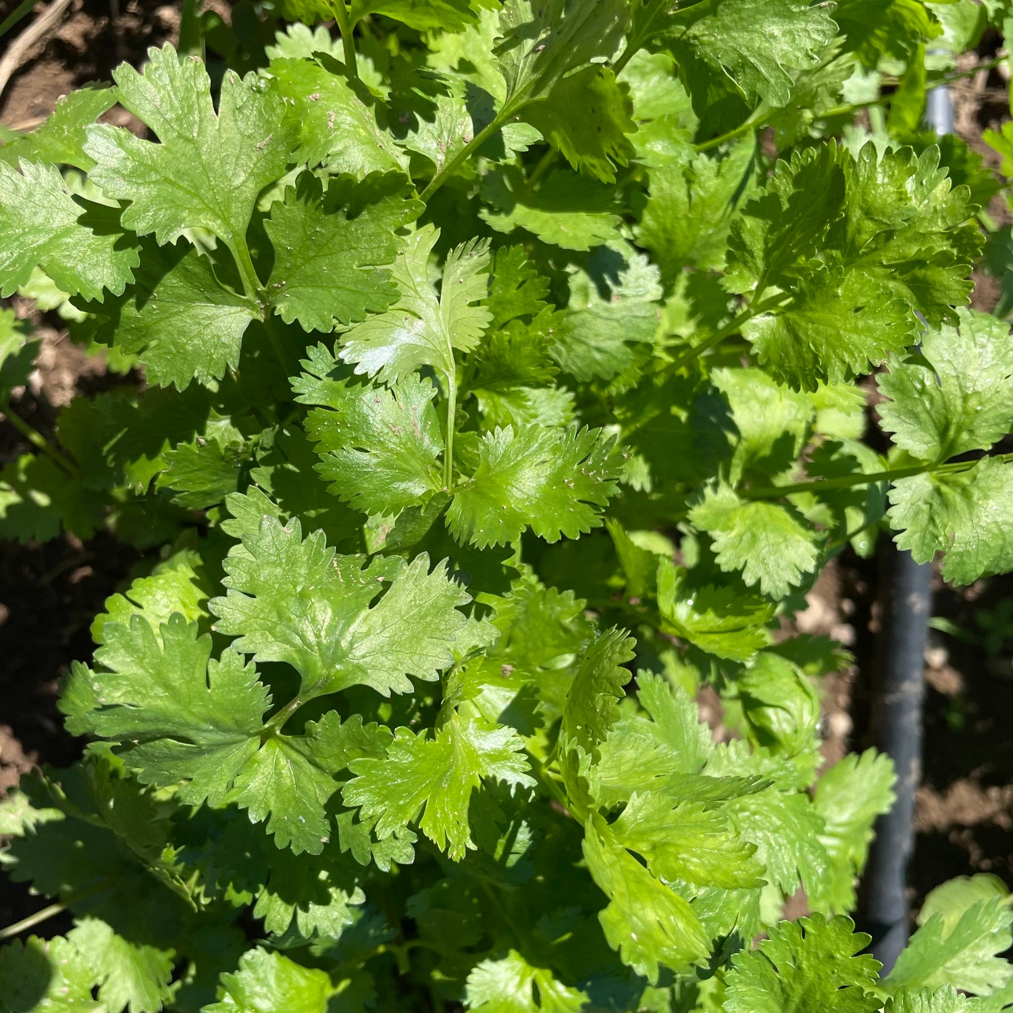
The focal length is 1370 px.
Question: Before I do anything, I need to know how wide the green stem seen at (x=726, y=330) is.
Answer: 3 mm

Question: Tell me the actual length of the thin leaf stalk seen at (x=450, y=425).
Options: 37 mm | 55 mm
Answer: 37 mm

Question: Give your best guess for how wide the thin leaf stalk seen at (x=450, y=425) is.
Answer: 2 mm

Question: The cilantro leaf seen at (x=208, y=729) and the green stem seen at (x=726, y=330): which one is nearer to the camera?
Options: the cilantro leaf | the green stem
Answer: the cilantro leaf

